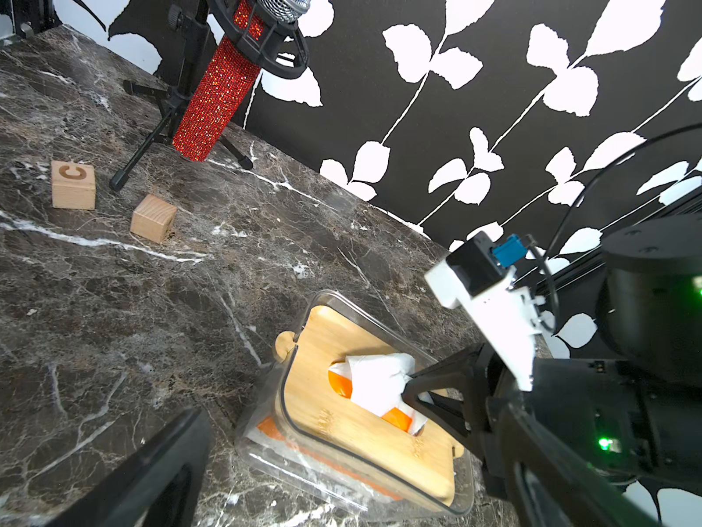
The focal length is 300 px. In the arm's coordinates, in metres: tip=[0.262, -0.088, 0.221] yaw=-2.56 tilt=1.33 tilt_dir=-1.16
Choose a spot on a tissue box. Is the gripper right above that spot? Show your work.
Tissue box: pixel (309, 438)
Where the gripper would land: (190, 514)
Error right in the image ≈ 0.044 m
Error up in the image ≈ 0.032 m
Image right, in the arm's axes = (cos(yaw), sin(yaw)) = (cos(-2.56), sin(-2.56)) = (-0.836, -0.549)
Image up, in the arm's axes = (-sin(yaw), cos(yaw)) = (0.549, -0.836)
Move = error right × image right + error up × image up = 0.044 × (-0.836, -0.549) + 0.032 × (0.549, -0.836) = (-0.019, -0.051) m
Goal = tip + move = (0.262, -0.088) + (-0.019, -0.051) = (0.243, -0.139) m
Distance to move = √((-0.019)² + (-0.051)²) = 0.054 m
Lined up (within 0.02 m)? 0.054 ≥ 0.02, so no
